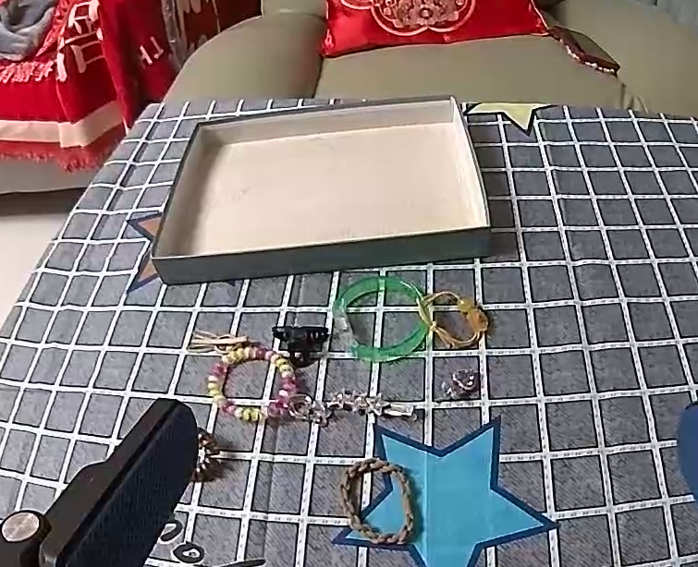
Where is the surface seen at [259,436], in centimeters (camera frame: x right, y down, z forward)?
(-6.0, 9.9, 35.7)

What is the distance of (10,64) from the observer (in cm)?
115.5

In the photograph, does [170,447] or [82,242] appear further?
[82,242]

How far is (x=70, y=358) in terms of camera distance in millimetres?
417

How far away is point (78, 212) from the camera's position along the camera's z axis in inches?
21.50

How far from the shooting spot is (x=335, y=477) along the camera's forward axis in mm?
333

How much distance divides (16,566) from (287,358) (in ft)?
1.088

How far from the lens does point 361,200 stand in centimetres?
49.5

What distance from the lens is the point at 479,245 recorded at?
1.417 ft

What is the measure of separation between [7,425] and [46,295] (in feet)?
0.438

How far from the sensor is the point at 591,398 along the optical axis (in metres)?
0.343

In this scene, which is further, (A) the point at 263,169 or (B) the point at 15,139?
(B) the point at 15,139

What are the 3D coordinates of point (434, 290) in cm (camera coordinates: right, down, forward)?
(6.3, 0.5, 42.0)

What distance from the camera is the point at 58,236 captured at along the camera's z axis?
0.523 m

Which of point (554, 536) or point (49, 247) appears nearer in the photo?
point (554, 536)

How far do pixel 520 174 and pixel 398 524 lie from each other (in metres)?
0.334

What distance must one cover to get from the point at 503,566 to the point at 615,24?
91.7 cm

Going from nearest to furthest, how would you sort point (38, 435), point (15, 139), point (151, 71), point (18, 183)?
point (38, 435) → point (151, 71) → point (15, 139) → point (18, 183)

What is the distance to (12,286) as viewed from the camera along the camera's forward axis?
1308 mm

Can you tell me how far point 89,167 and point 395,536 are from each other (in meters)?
1.118

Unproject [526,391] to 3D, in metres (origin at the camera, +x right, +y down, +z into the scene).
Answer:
(0.114, 0.071, 0.353)

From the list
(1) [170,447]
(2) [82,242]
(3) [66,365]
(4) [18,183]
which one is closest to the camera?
(1) [170,447]

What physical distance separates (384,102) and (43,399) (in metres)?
0.425
